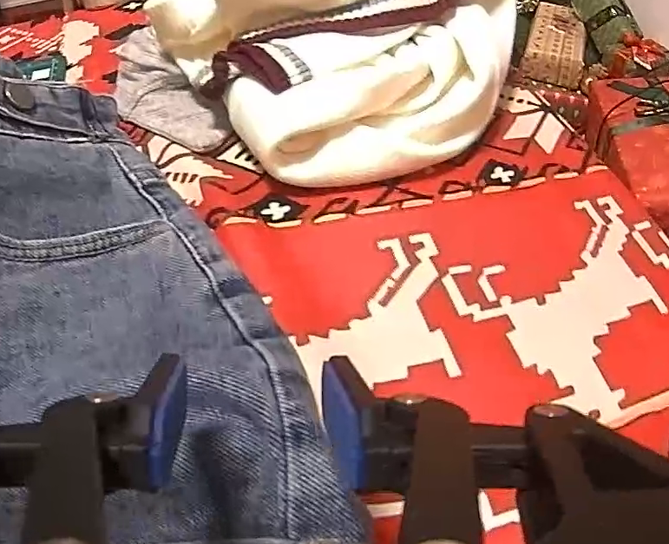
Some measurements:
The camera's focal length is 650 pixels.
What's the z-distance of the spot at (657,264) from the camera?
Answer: 29.9 centimetres
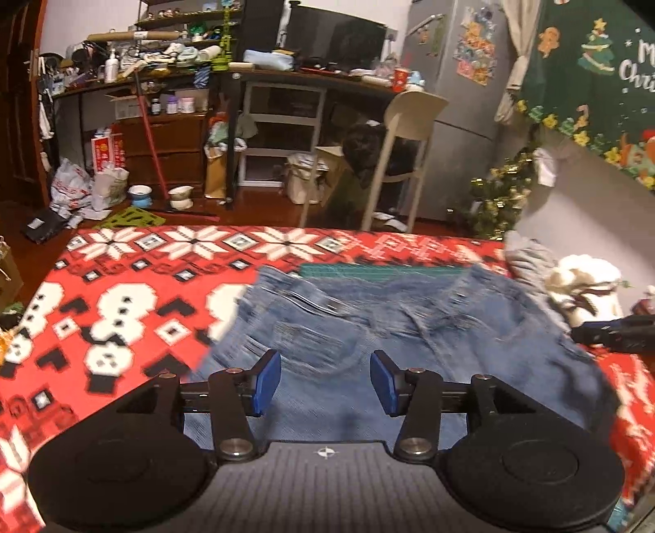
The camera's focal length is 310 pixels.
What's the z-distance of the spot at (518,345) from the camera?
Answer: 30.8 centimetres
